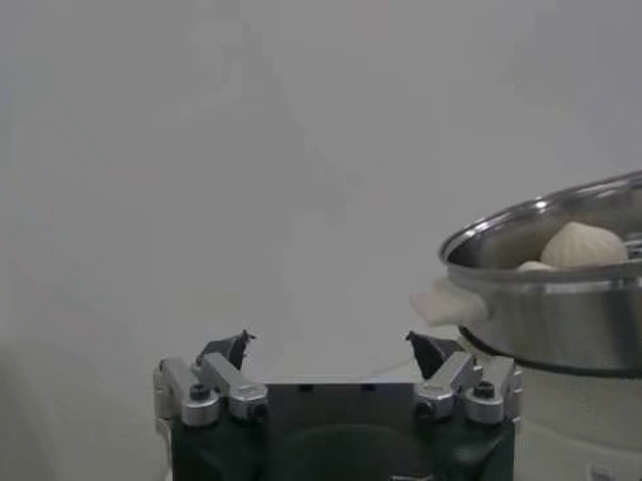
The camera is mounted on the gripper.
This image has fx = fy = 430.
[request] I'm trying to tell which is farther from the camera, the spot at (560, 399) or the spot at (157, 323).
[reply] spot at (157, 323)
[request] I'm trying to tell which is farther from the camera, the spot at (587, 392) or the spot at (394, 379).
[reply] spot at (394, 379)
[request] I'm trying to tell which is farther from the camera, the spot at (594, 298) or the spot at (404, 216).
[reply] spot at (404, 216)
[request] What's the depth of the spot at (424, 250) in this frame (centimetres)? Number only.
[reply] 67.7
